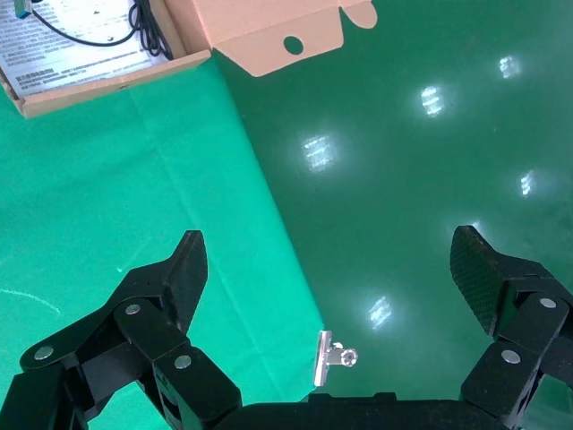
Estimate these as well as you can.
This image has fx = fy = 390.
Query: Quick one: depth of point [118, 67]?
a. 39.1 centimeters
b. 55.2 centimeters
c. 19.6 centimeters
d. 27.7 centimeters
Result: a. 39.1 centimeters
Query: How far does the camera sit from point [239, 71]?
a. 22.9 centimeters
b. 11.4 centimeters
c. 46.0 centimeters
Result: c. 46.0 centimeters
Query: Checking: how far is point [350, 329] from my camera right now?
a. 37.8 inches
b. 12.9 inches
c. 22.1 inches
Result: c. 22.1 inches
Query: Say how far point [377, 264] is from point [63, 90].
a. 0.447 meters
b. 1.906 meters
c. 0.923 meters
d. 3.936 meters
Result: a. 0.447 meters
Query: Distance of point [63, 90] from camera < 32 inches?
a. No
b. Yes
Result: b. Yes
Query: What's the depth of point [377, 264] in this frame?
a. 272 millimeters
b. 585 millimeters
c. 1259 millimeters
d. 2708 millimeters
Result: b. 585 millimeters
